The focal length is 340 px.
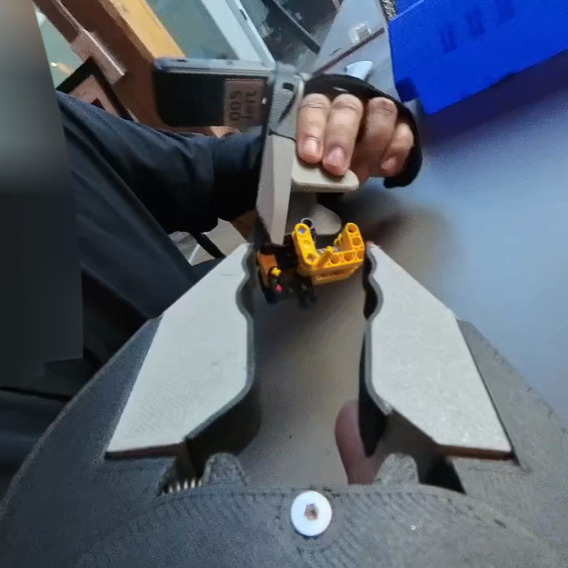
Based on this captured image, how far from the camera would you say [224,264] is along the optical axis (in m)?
0.118

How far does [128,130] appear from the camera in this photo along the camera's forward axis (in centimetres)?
40.3

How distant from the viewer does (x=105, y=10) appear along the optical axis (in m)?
0.868

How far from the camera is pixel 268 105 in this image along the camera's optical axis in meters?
0.230

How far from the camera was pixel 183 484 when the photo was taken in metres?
0.067

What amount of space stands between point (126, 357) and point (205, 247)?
1.028 metres

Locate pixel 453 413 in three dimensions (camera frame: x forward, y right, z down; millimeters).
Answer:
(66, 35, 26)

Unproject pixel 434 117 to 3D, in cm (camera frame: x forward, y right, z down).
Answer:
(35.1, 16.3, -17.9)

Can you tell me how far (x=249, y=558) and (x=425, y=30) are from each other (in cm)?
38.7

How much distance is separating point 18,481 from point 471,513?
73 millimetres

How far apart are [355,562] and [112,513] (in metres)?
0.038

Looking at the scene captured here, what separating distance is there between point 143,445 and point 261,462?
158 millimetres

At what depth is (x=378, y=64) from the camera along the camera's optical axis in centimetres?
58.9

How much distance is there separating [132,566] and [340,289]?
22.7 centimetres

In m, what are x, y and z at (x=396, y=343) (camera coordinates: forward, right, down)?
(0.084, 0.029, 0.015)

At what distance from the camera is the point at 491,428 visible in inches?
2.49

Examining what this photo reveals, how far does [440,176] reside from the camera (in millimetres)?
279

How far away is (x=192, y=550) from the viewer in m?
0.047
